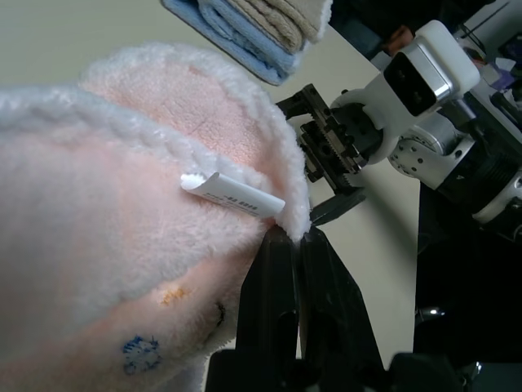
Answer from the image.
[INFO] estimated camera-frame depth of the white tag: 15.5 cm
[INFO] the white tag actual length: 5.1 cm
